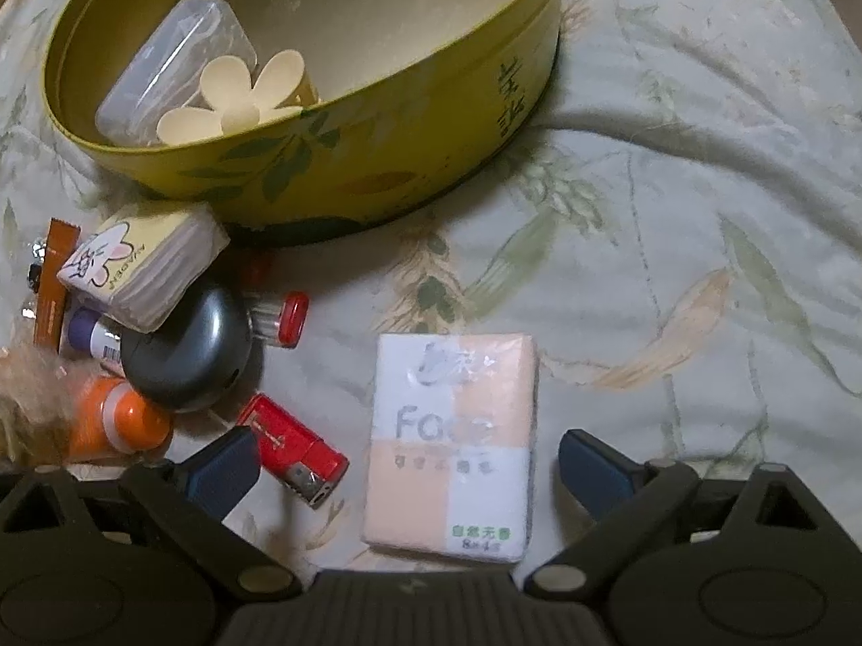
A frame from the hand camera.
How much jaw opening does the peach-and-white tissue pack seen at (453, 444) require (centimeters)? Approximately 5.0 centimeters.
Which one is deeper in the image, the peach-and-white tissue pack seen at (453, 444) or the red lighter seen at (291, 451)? That's the red lighter.
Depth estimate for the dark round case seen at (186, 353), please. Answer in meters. 0.176 meters, roughly.
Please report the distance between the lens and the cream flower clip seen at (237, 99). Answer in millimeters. Looks like 204 millimeters.
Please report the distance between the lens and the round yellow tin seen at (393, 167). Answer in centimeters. The depth is 18.0 centimeters.
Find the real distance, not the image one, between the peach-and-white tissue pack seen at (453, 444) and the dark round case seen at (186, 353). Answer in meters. 0.104 meters or so.
